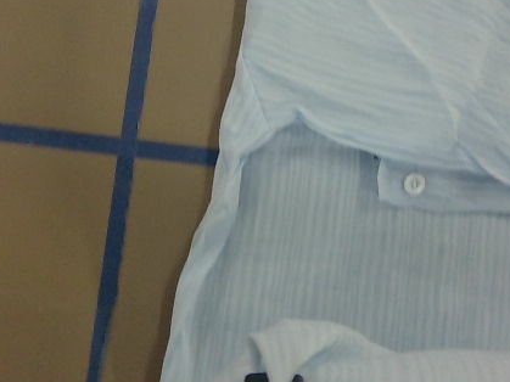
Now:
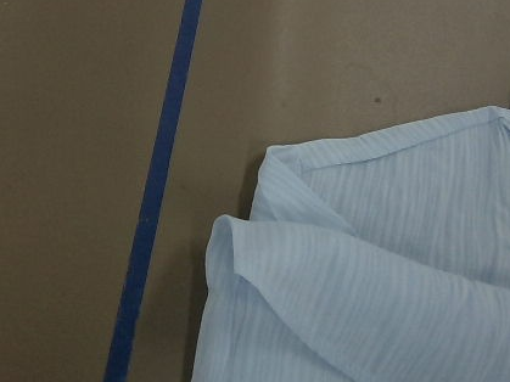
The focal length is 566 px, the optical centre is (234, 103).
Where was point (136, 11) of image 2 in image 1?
out of view
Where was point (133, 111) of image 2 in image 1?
out of view
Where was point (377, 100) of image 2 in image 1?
out of view
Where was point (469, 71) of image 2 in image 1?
out of view
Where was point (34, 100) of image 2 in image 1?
out of view
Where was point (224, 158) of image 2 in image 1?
out of view
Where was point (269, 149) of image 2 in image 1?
out of view
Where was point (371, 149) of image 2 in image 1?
out of view
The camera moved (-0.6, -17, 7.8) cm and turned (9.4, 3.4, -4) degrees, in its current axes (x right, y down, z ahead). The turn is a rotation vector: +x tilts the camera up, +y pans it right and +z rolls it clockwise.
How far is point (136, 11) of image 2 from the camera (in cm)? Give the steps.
In image 1: out of view, so can't triangulate
Depth by eye ≈ 32.4 cm
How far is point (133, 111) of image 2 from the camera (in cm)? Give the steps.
In image 1: out of view, so can't triangulate
Depth by eye ≈ 30.3 cm
